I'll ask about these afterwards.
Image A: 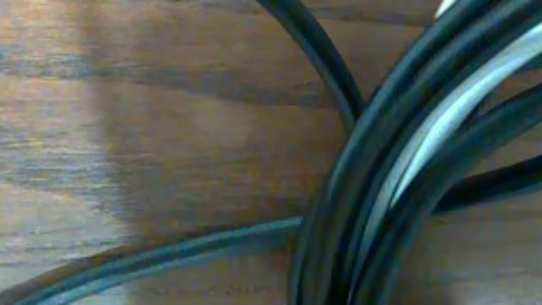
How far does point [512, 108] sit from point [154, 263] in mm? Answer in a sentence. The distance is about 62 mm.
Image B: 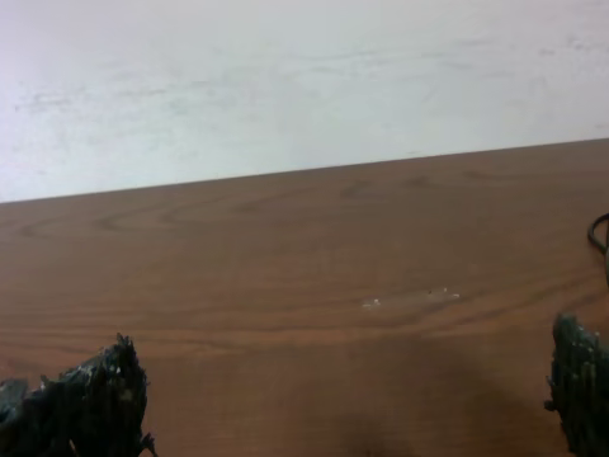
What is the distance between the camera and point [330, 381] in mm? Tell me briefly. Around 295 mm.
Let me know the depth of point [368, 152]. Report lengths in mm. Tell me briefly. About 610 mm.
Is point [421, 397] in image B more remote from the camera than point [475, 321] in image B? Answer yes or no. no
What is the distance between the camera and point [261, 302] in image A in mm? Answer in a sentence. I'd say 107 mm.
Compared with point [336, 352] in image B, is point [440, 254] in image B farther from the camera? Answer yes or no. yes
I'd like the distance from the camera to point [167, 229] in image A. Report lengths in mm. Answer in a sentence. Point [167, 229] in image A sits about 107 mm away.
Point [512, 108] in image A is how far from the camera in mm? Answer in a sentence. Point [512, 108] in image A sits about 84 mm away.
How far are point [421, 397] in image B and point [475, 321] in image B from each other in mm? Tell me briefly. approx 84 mm
